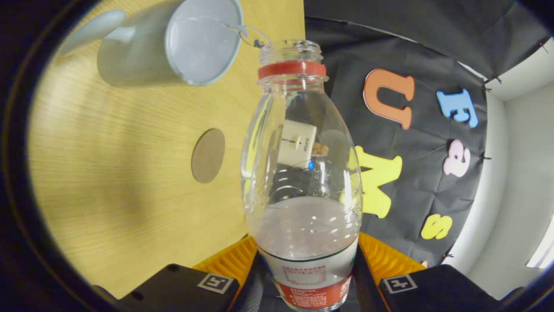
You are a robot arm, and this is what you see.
Input: How far does the bottle at (303, 186) lie from the point of view of this shot? (Unit: centimeters)
Output: 8 centimeters
Input: does the surface at (406, 215) sit further than 180 centimeters away from the lens
Output: no
Input: How far into the scene is the surface at (464, 202), counting from the camera? (Unit: centimeters)
Output: 79 centimeters
Input: What depth does the camera see the surface at (407, 235) at? (Unit: centimeters)
Output: 81 centimeters
Input: Range to the surface at (276, 201)? (Unit: centimeters)
Output: 9 centimeters
